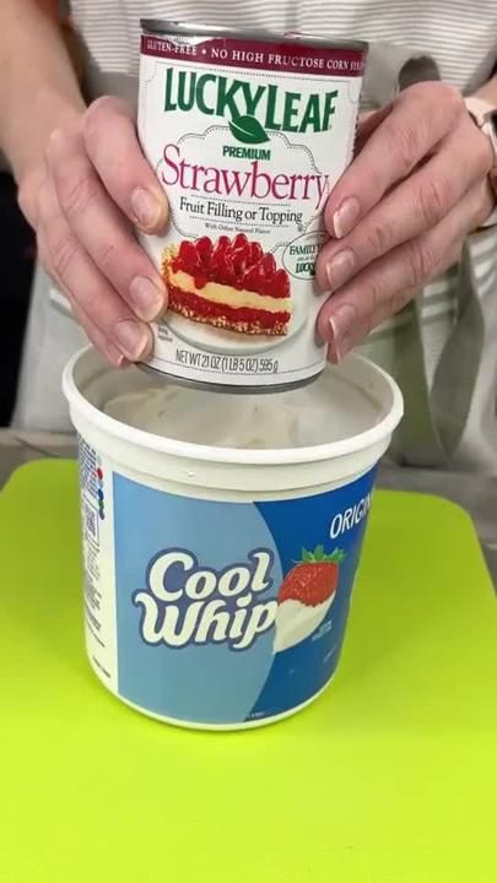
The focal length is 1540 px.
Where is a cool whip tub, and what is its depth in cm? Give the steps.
Pixel: (222, 534)
Edges: (185, 725), (248, 397)
Size in pixels = √((248 − 185)² + (725 − 397)²) = 334 px
Physical size ≈ 13.2 cm
Depth = focal length × physical size / size in pixels = 1540 × 13.2 / 334 = 60.9 cm
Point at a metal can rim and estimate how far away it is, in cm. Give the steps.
Pixel: (246, 33)
Edges: (140, 23), (366, 45)
Size in pixels = √((366 − 140)² + (45 − 23)²) = 227 px
Physical size ≈ 7.7 cm
Depth = focal length × physical size / size in pixels = 1540 × 7.7 / 227 = 52.2 cm
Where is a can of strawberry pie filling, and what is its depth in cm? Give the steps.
Pixel: (242, 194)
Edges: (238, 389), (253, 32)
Size in pixels = √((253 − 238)² + (389 − 32)²) = 357 px
Physical size ≈ 12.6 cm
Depth = focal length × physical size / size in pixels = 1540 × 12.6 / 357 = 54.4 cm
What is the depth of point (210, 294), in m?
0.550
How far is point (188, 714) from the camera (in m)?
0.631
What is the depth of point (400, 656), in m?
0.691
